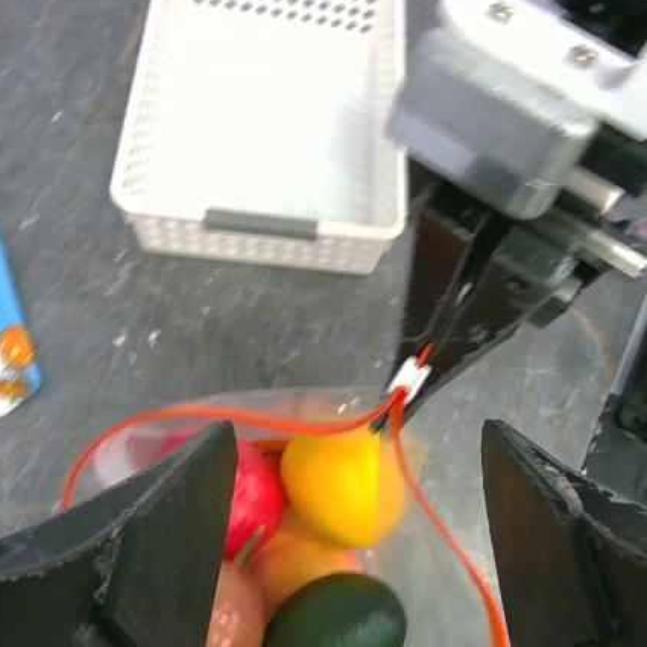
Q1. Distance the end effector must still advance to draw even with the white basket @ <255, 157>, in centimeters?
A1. ~39.6 centimeters

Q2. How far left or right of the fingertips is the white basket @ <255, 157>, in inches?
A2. left 3.6 inches

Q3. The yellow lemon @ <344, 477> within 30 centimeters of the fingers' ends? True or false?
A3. true

